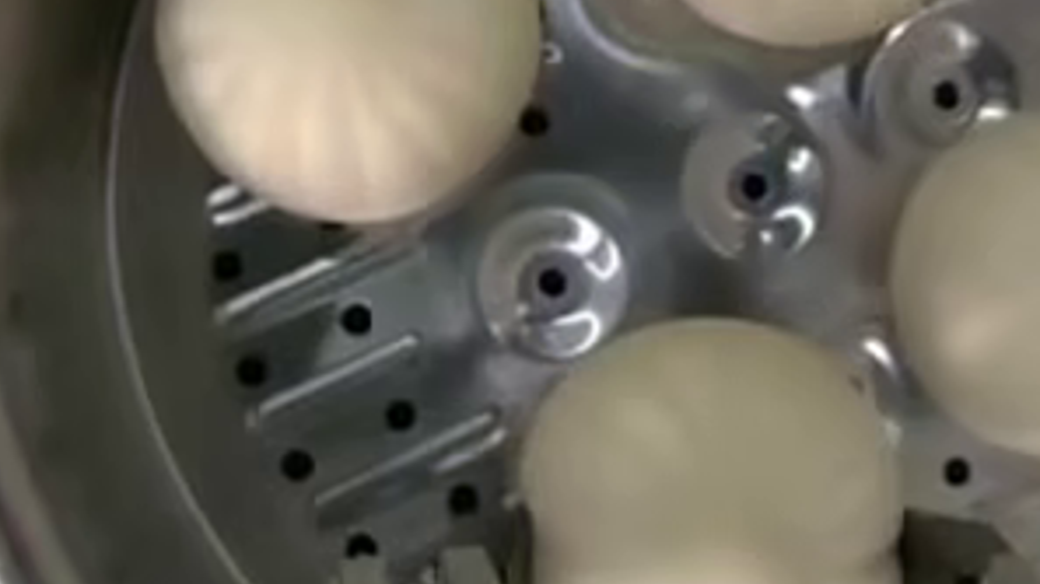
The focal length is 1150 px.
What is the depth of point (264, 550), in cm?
25.1
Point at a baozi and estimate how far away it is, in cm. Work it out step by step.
Location: (705, 449)
Endpoints: (520, 480), (898, 480)
Size in pixels = 898 - 520 = 378 px
True size ≈ 7.5 cm
Depth = focal length * true size / size in pixels = 1150 * 7.5 / 378 = 22.8 cm
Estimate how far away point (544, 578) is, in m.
0.221
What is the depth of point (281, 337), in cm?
25.5
